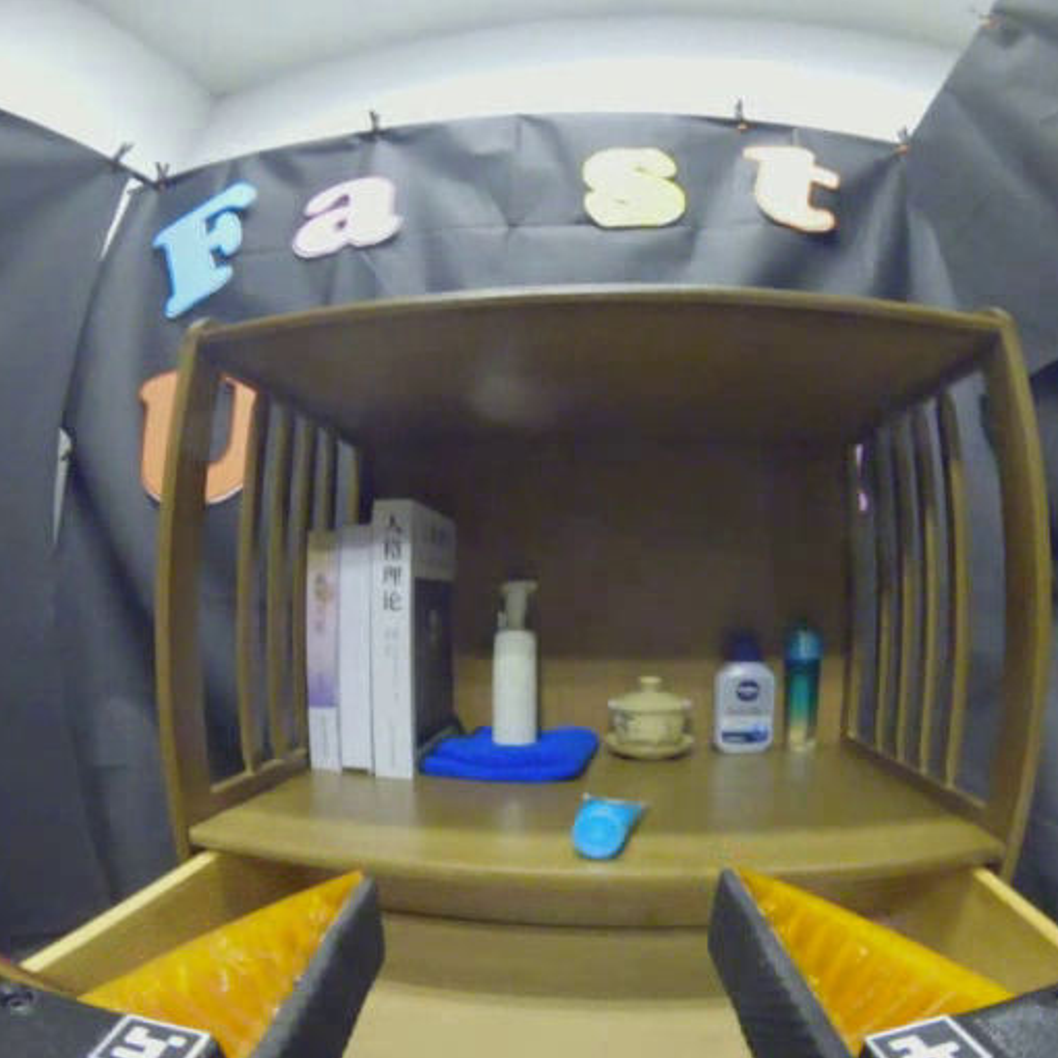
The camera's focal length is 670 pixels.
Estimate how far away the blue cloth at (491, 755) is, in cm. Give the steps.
Real size: about 14.9 cm
Edge pixels: (428, 755), (592, 755)
Size in the image = 592 - 428 = 164 px
Depth = focal length * real size / size in the image = 670 * 14.9 / 164 = 60.9 cm
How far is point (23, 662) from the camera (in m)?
0.835
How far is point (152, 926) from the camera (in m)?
0.277
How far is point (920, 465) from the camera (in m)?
0.473
